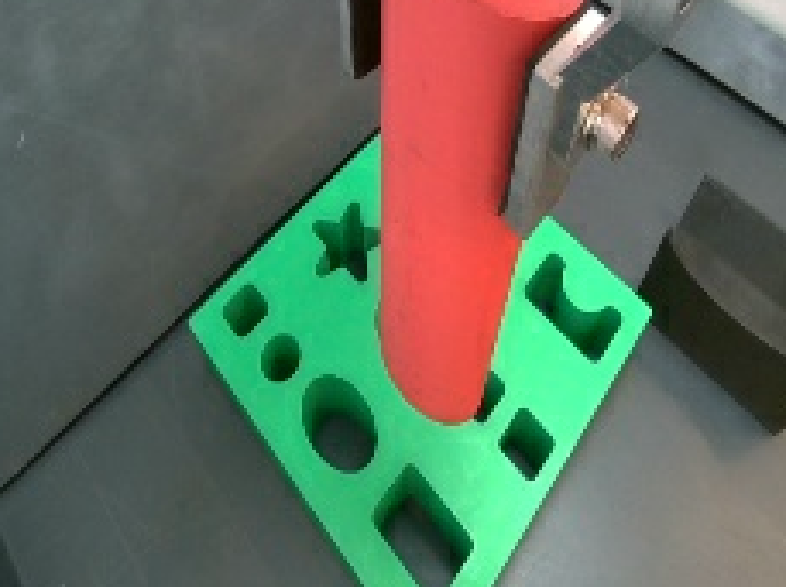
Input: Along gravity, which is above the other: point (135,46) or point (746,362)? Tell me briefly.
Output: Point (135,46) is higher.
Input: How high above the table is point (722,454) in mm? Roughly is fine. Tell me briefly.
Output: Its height is 0 millimetres.
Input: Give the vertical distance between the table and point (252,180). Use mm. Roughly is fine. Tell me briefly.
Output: Its height is 31 millimetres.
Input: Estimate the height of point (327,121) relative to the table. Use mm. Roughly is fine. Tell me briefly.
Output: Its height is 23 millimetres.
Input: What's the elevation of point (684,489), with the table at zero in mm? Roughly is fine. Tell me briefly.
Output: It's 0 millimetres up.
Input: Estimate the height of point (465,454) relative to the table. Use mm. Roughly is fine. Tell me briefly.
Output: Its height is 49 millimetres.
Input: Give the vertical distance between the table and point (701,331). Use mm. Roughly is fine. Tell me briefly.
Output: It's 28 millimetres up.
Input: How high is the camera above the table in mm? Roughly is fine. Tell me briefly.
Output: It's 378 millimetres up.
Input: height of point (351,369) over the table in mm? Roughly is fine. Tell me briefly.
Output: Its height is 49 millimetres.
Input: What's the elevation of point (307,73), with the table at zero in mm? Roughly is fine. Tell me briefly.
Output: Its height is 54 millimetres.
